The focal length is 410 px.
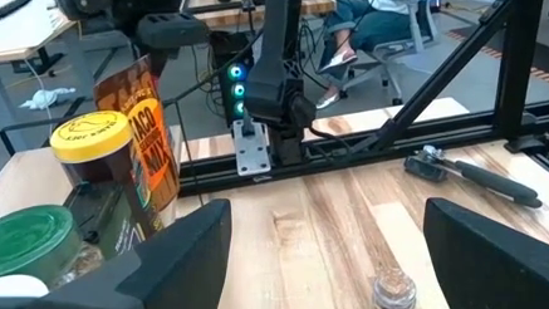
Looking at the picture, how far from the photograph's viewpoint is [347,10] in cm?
241.6

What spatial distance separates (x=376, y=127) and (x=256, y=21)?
1449 mm

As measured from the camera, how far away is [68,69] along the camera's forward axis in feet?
13.887

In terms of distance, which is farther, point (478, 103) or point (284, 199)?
point (478, 103)

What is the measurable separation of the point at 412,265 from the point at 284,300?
0.152 m

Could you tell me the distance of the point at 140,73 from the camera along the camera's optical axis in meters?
0.337

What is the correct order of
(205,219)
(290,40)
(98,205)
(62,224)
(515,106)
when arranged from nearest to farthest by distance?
(205,219) → (62,224) → (98,205) → (290,40) → (515,106)

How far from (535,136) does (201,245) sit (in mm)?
719

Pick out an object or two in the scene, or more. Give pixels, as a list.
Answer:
- small clear jar [393,304]

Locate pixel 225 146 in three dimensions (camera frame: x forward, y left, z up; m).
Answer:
(0.755, 0.089, 0.015)

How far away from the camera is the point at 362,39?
2427 millimetres

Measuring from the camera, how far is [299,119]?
0.591 m

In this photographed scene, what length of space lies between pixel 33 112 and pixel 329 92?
239.6cm

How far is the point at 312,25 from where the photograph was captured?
113.27 inches

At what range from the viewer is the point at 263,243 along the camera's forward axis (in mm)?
527

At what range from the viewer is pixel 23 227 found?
0.188 m

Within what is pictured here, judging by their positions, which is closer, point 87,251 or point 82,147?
point 87,251

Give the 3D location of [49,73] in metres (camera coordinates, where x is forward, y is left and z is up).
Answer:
(4.089, 2.205, 0.798)
